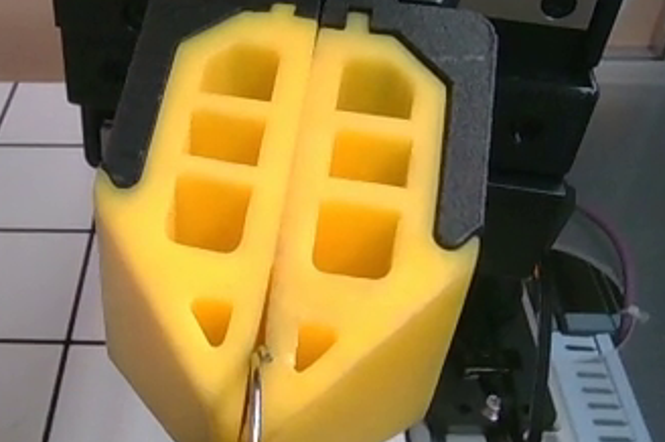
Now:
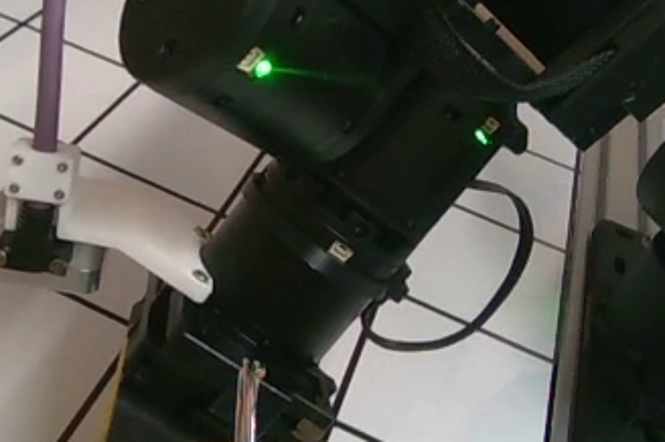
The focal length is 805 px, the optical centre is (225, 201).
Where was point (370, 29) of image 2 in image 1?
moved
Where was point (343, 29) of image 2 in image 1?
moved
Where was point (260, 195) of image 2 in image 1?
moved
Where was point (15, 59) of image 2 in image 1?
out of view
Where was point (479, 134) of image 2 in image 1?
moved
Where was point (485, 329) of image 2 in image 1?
hidden
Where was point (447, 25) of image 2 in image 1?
moved
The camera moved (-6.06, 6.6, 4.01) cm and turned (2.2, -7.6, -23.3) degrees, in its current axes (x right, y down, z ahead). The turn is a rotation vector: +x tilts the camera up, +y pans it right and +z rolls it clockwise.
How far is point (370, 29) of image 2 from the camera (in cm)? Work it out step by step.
Same point in image 1: it moved, so can't triangulate
Depth by eye ≈ 20.7 cm
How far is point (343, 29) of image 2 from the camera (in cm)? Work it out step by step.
Same point in image 1: it moved, so can't triangulate
Depth by eye ≈ 20.3 cm
